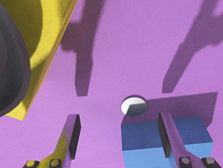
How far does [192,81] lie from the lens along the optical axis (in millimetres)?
169

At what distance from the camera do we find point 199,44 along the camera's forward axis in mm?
149

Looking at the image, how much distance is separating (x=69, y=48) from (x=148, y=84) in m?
0.074

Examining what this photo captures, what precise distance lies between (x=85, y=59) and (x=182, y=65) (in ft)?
0.263

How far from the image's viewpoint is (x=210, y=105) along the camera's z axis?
0.604 feet

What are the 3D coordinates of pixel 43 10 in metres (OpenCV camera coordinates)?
(-0.030, -0.033, 0.088)

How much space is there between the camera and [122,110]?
185mm

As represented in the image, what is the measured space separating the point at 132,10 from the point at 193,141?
4.76 inches

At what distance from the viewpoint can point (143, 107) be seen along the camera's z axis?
0.600ft

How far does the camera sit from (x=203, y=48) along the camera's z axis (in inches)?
5.96

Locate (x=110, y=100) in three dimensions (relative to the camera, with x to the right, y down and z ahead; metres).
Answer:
(-0.001, 0.016, 0.181)

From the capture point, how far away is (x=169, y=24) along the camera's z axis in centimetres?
14.1

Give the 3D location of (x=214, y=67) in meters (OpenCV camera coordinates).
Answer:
(0.086, -0.013, 0.161)

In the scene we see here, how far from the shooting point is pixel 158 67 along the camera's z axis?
0.161 m

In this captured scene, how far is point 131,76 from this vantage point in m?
0.166
